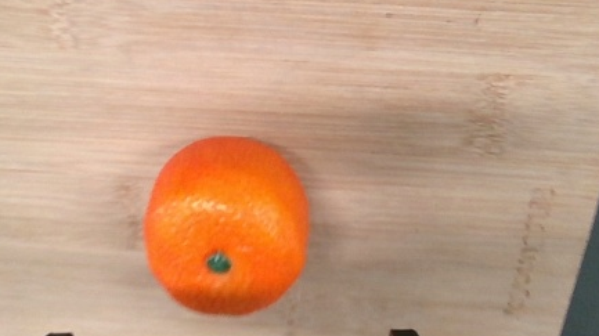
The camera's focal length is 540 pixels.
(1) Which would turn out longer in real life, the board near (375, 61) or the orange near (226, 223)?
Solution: the board
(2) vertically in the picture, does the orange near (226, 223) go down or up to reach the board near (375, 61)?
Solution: up
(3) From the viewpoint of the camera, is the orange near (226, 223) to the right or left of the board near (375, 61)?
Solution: left
